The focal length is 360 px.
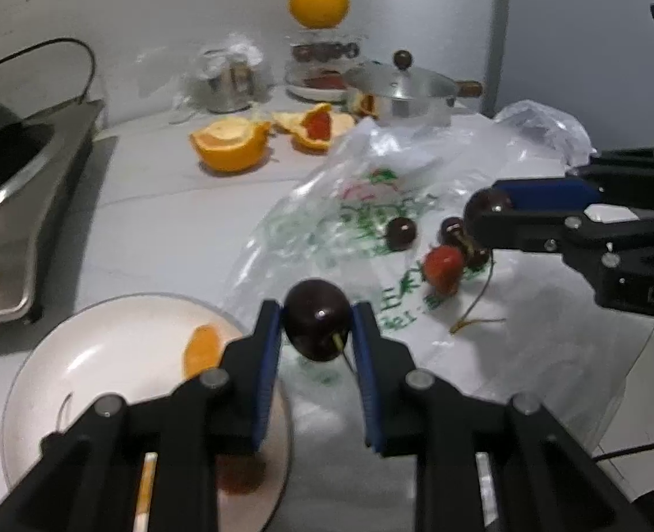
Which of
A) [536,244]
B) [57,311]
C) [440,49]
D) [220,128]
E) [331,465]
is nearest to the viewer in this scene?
[536,244]

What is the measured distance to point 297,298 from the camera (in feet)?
0.394

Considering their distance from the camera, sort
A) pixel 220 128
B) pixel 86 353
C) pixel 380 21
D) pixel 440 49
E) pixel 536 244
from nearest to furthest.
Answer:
1. pixel 536 244
2. pixel 86 353
3. pixel 220 128
4. pixel 380 21
5. pixel 440 49

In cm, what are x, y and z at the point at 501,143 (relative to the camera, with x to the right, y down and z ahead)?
(16.0, -10.6, 27.7)

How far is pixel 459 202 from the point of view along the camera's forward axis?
32.0 cm

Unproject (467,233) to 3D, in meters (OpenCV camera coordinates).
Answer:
(0.067, -0.014, 0.159)

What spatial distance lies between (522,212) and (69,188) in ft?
1.451

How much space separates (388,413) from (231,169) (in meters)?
0.347

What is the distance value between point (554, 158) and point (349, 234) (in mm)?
212

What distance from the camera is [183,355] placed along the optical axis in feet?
0.638

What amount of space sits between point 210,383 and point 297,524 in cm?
13.0

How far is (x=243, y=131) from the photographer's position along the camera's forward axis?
37.9 centimetres

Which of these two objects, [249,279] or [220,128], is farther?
[220,128]

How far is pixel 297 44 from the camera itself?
47.9 cm

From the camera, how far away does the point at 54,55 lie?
15.02 inches

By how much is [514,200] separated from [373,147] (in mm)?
121

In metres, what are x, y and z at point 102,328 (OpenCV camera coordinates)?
(-0.152, 0.048, 0.205)

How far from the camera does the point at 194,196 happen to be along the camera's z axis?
355mm

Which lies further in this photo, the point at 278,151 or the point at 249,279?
the point at 278,151

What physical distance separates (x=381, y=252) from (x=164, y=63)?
517mm

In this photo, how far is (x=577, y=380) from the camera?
19.6 centimetres

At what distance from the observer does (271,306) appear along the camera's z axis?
117 mm

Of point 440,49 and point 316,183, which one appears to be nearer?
point 316,183
